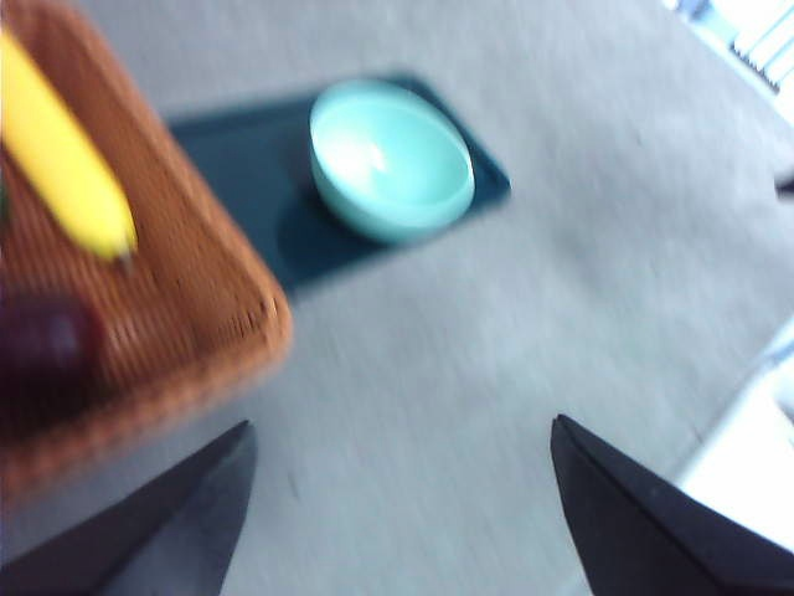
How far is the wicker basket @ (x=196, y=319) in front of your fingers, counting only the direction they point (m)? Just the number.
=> 0.195
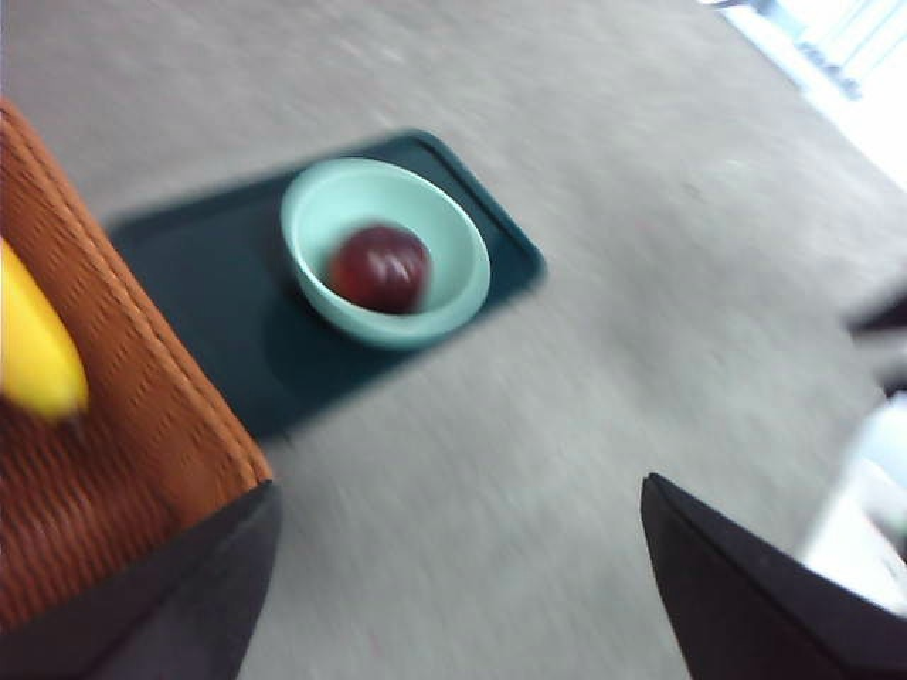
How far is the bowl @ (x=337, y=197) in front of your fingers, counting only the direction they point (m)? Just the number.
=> 0.316
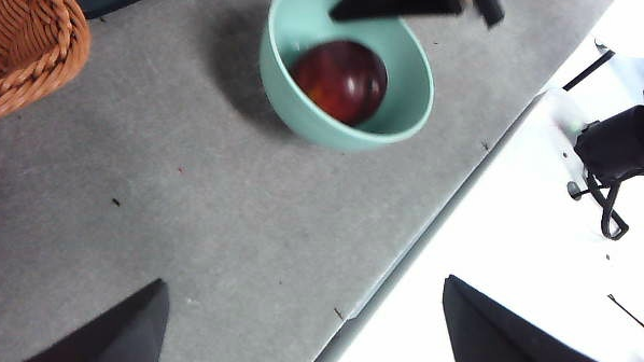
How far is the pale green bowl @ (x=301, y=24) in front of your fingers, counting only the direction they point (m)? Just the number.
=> 0.246
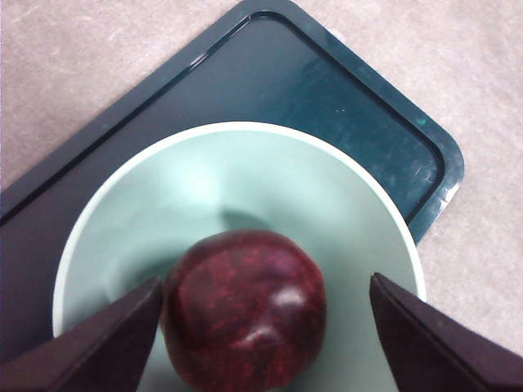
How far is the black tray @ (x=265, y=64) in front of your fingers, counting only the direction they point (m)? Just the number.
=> 0.121
